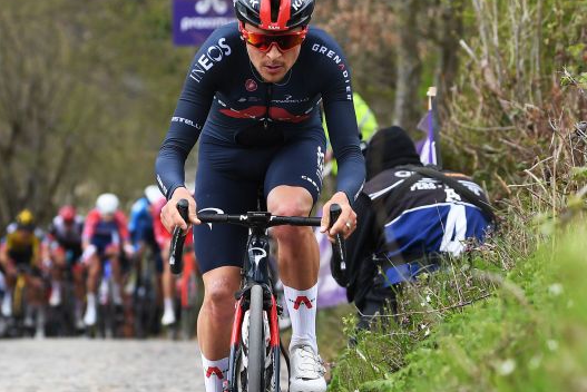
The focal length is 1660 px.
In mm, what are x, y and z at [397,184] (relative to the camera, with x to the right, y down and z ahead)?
(517, -59, 8267)

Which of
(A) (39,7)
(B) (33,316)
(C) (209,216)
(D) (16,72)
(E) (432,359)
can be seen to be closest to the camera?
(E) (432,359)

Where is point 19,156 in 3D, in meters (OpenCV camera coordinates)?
(-8.15, -1.17, 50.06)

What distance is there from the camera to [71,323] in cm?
2984

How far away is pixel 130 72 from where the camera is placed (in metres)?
40.2

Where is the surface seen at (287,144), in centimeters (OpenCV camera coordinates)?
(-2, -22, 714)

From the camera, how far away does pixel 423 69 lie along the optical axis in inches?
747

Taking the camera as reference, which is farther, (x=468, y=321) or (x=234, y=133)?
(x=234, y=133)

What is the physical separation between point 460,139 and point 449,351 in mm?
5796

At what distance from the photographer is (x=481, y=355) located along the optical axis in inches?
185

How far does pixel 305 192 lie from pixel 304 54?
0.59 metres

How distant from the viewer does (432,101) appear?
1016cm

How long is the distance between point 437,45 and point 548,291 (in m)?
12.6

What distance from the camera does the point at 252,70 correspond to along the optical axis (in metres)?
6.89

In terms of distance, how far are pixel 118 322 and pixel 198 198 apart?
21.6 meters

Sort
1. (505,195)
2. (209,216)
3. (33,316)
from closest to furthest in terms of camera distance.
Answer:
(209,216) → (505,195) → (33,316)

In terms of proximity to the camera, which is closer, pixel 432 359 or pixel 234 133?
pixel 432 359

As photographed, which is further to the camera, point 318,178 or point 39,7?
point 39,7

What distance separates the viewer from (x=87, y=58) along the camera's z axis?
4247cm

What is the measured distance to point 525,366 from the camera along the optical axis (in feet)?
14.1

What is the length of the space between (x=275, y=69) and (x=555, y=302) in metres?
2.41

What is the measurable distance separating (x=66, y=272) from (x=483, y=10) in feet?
64.2

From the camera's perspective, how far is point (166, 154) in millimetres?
6685
